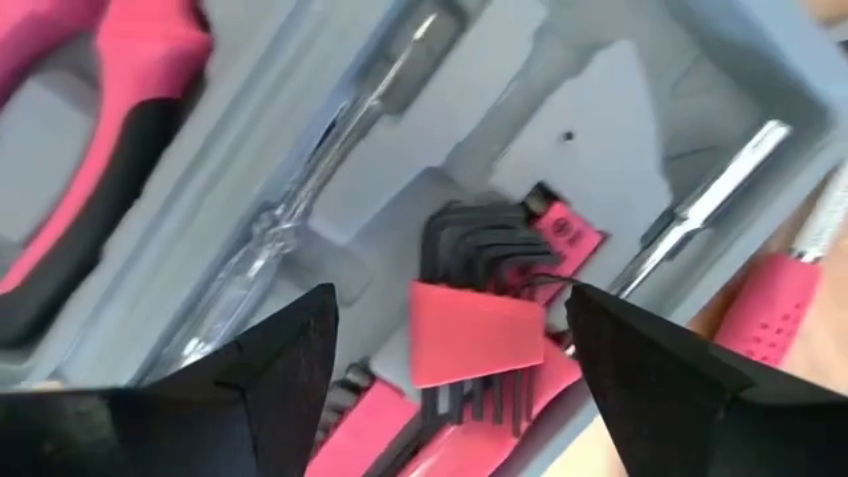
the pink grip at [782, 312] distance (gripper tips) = 11.9 centimetres
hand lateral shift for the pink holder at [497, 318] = 1.0 centimetres to the right
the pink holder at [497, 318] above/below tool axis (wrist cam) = 0.7 centimetres down
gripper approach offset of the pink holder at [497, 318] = 0.8 centimetres
